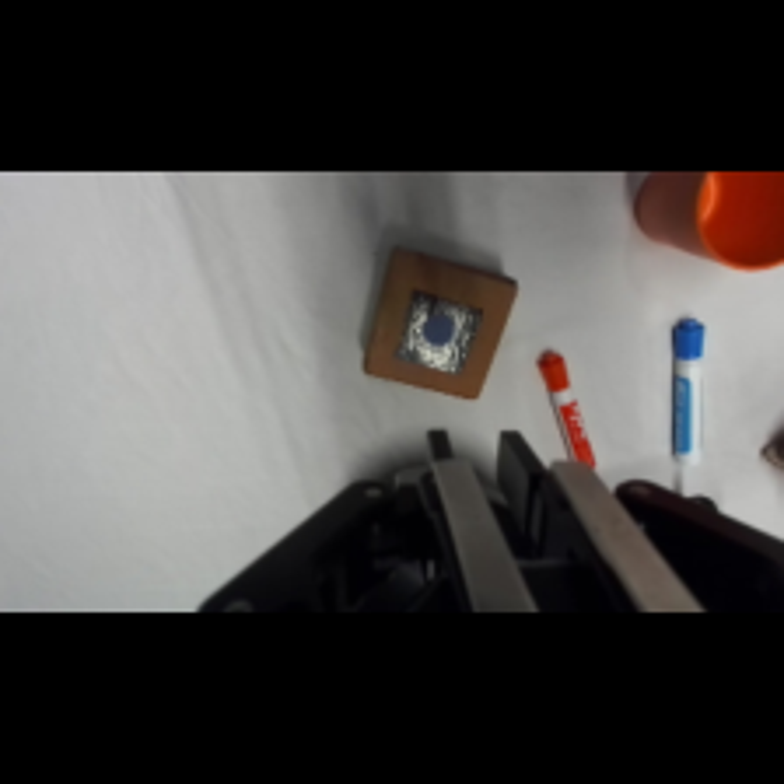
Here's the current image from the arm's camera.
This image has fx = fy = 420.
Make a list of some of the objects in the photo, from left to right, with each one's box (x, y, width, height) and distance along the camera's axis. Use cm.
small brown object: [364, 248, 154, 151], 28.5 cm
red marker: [539, 354, 56, 115], 33.1 cm
orange cup: [637, 172, 147, 101], 28.1 cm
blue marker: [676, 318, 28, 148], 32.3 cm

